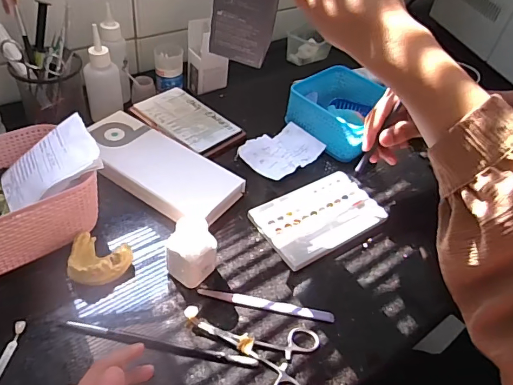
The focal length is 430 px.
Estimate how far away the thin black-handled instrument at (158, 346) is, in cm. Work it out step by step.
Edges: (60, 325), (258, 365)
Physical size ≈ 18.4 cm
Apparent size = √((258 − 60)² + (365 − 325)²) = 202 px
Distance from the camera = focal length × physical size / apparent size = 430 × 18.4 / 202 = 39.2 cm
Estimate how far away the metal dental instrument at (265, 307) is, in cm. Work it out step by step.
Edges: (197, 291), (334, 319)
Physical size ≈ 14.1 cm
Apparent size = √((334 − 197)² + (319 − 291)²) = 140 px
Distance from the camera = focal length × physical size / apparent size = 430 × 14.1 / 140 = 43.3 cm
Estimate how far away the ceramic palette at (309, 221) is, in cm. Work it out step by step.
Edges: (269, 244), (364, 190)
Physical size ≈ 13.2 cm
Apparent size = √((364 − 269)² + (244 − 190)²) = 109 px
Distance from the camera = focal length × physical size / apparent size = 430 × 13.2 / 109 = 52.1 cm
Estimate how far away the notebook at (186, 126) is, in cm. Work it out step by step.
Edges: (129, 109), (245, 135)
Physical size ≈ 17.3 cm
Apparent size = √((245 − 129)² + (135 − 109)²) = 119 px
Distance from the camera = focal length × physical size / apparent size = 430 × 17.3 / 119 = 62.5 cm
